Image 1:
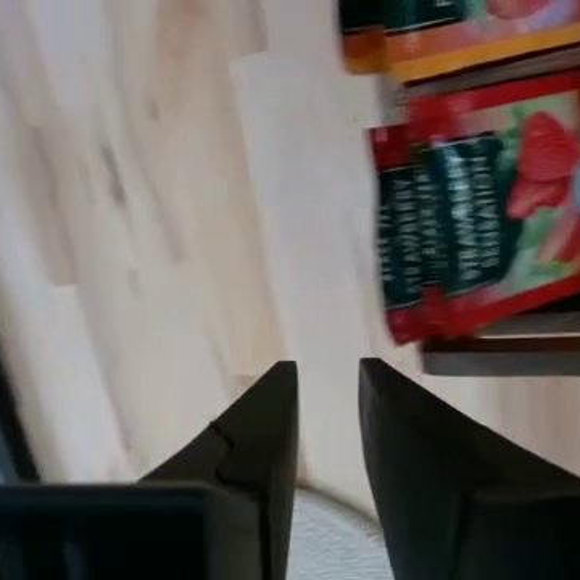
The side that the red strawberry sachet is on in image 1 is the right.
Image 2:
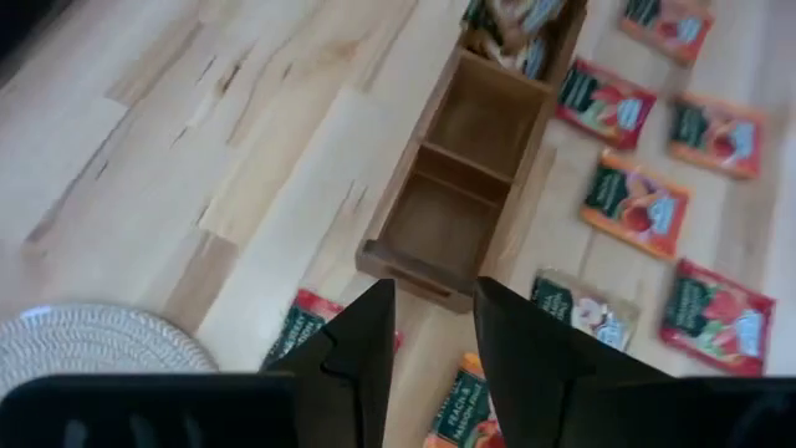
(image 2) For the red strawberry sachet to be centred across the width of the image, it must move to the left.
